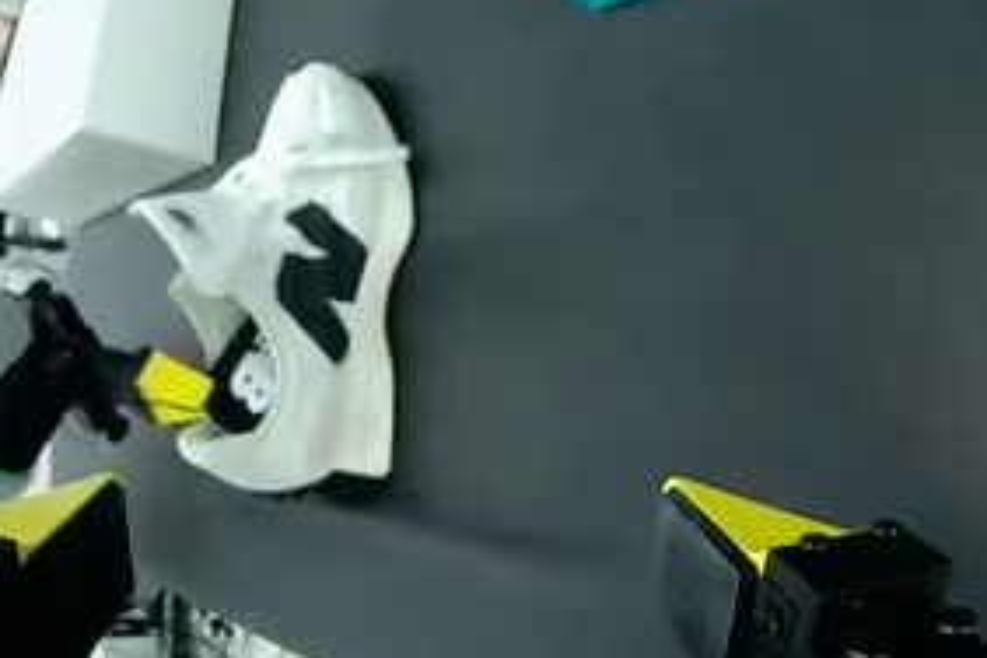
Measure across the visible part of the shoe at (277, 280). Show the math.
Real size ≈ 14.5 cm
Endpoints: (172, 296), (397, 263)
Size in the image = √((397 − 172)² + (296 − 263)²) = 227 px
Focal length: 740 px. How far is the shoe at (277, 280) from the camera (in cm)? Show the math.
Depth = focal length × real size ÷ size in the image = 740 × 14.5 ÷ 227 = 47.3 cm
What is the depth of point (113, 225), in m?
0.842
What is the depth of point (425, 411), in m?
0.438
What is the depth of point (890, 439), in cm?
24.9
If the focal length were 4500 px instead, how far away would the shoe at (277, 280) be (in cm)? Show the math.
Depth = focal length × real size ÷ size in the image = 4500 × 14.5 ÷ 227 = 287.4 cm
